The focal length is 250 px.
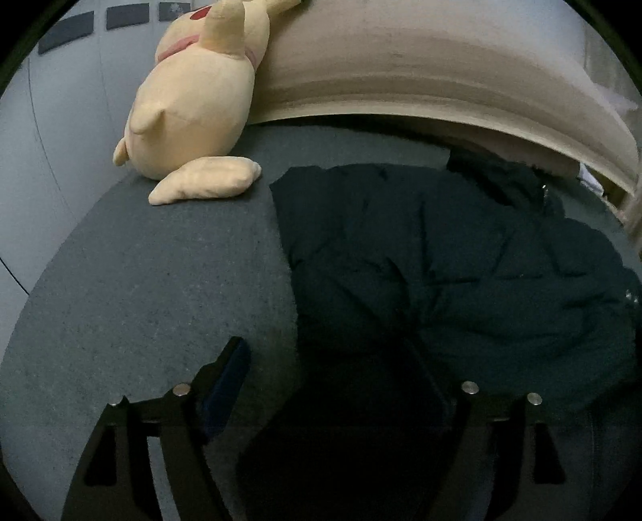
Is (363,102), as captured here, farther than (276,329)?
Yes

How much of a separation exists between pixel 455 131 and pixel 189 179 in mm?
400

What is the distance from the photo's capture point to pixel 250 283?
14.3 cm

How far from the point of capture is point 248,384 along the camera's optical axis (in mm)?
104

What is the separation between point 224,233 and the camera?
172mm

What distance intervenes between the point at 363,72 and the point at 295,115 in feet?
0.43

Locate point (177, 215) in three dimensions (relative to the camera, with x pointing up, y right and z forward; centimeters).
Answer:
(5.2, -12.8, 18.8)

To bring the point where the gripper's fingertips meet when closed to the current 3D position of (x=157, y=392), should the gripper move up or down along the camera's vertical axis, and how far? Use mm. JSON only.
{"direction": "down", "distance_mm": 26}

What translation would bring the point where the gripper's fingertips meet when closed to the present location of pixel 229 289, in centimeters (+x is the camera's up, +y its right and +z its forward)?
(2.5, -5.5, 0.9)

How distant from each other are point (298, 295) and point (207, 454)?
9.0 cm

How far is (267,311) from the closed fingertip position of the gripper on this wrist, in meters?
0.03

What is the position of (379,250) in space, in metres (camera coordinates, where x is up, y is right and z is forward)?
(0.012, 0.031, 0.130)

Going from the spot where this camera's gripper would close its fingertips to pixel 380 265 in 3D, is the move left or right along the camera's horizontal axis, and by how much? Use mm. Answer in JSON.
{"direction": "right", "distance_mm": 30}

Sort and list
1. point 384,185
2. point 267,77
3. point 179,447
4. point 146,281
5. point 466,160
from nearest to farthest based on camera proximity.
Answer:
point 179,447 → point 146,281 → point 384,185 → point 466,160 → point 267,77

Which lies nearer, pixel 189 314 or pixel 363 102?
pixel 189 314

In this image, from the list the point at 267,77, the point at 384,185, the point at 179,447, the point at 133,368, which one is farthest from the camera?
the point at 267,77

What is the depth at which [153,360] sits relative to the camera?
10.6 centimetres

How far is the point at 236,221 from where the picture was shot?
18.0cm

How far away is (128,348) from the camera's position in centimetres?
10.8

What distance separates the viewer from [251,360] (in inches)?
4.41

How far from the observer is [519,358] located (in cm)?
9.0

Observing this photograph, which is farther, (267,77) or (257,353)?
(267,77)

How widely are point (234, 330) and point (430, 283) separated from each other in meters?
0.10

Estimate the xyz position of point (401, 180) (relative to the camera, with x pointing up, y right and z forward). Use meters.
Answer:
(0.076, 0.064, 0.183)

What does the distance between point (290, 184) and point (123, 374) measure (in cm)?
16.2

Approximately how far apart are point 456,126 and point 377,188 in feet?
0.95

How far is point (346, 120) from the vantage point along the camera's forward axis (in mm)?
353
